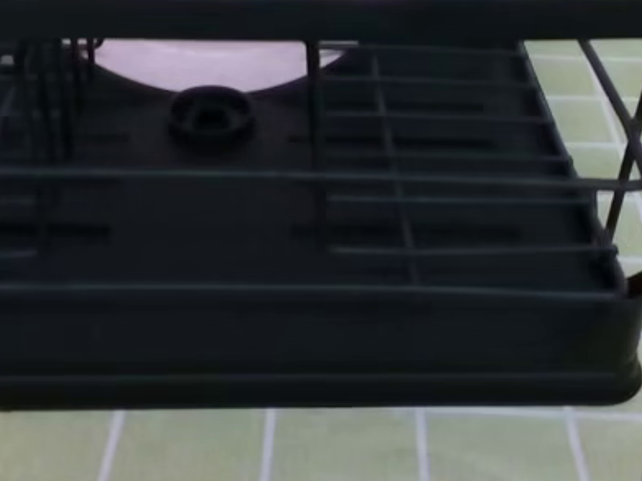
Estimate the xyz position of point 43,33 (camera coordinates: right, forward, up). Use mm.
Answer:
(-69, 249, 52)

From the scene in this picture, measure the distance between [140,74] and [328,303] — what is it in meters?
0.200

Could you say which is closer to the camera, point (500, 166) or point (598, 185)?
point (598, 185)

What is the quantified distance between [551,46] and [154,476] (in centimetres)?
32.7

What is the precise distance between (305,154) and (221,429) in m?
0.145

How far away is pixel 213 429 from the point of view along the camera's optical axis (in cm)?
31.8

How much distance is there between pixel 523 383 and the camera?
324mm

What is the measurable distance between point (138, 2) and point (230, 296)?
3.88 inches

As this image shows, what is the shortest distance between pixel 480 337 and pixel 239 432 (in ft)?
0.270

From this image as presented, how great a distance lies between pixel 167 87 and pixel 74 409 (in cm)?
18.5

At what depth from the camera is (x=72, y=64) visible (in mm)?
449

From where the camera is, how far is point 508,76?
464 mm

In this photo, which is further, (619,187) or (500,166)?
(500,166)

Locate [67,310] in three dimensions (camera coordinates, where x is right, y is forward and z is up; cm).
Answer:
(-7.9, 30.8, -2.2)

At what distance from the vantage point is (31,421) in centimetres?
31.8

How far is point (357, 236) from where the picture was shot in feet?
1.197

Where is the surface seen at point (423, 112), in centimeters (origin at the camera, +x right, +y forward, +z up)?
(4.6, 44.6, 5.7)

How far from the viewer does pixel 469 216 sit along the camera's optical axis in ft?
1.212

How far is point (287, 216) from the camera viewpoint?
37.9 centimetres

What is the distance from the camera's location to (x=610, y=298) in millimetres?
305
